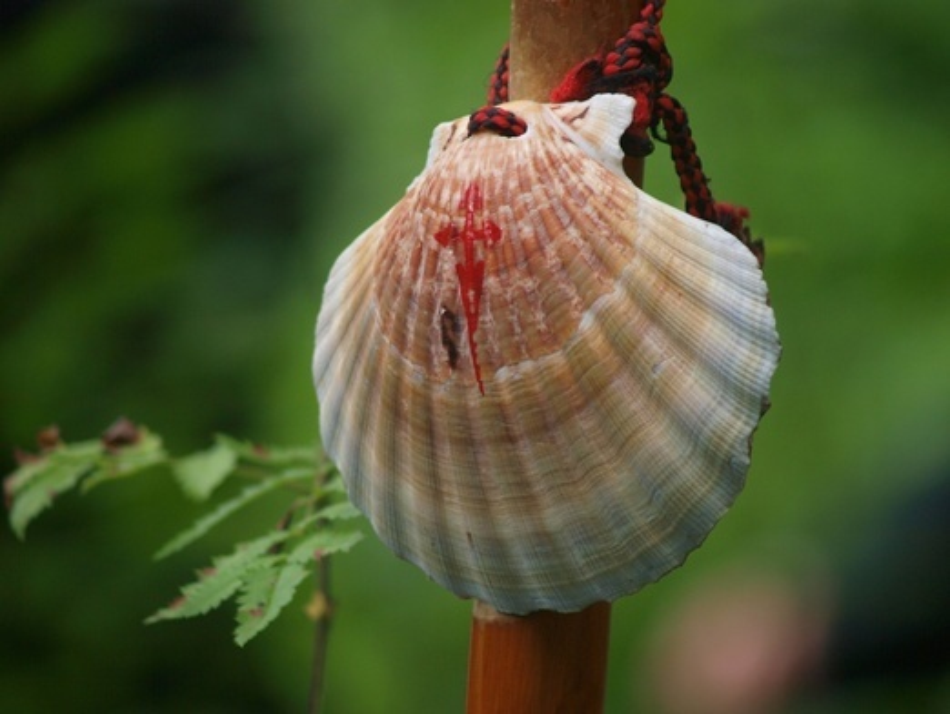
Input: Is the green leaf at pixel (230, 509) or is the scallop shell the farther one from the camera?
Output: The green leaf
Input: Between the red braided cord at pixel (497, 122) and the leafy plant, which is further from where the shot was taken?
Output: The leafy plant
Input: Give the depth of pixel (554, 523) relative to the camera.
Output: 38.3 centimeters
